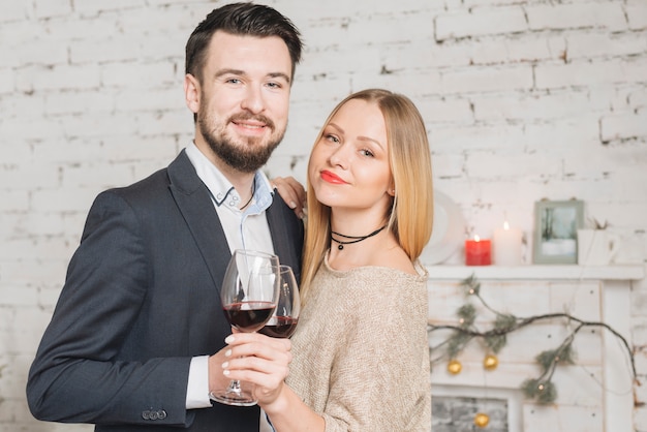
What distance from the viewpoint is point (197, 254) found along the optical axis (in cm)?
151

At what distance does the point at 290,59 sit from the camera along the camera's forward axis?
1850mm

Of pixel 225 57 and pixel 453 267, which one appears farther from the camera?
pixel 453 267

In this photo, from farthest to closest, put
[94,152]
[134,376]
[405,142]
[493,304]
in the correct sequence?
1. [94,152]
2. [493,304]
3. [405,142]
4. [134,376]

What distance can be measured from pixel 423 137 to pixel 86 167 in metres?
2.22

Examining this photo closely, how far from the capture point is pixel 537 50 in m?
2.97

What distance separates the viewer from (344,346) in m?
1.48

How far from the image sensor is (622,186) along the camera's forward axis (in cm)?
291

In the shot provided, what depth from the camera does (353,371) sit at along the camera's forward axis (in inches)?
55.6

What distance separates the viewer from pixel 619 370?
2859mm

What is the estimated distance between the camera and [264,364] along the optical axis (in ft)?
3.84

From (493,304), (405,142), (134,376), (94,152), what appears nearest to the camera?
(134,376)

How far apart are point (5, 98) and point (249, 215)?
2.34 metres

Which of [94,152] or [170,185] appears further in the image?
[94,152]

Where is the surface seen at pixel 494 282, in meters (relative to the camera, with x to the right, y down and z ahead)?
(0.68, 0.27, 2.88)

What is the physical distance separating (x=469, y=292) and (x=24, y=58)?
2399mm

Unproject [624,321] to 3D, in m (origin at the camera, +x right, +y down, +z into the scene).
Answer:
(1.20, 0.42, 2.88)

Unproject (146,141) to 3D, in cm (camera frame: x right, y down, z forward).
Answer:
(-82, -35, 336)

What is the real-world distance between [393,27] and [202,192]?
5.82ft

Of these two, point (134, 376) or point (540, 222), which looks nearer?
point (134, 376)

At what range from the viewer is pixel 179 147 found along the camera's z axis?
3314 millimetres

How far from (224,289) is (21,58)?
2809 millimetres

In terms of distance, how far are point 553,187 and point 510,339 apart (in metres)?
0.65
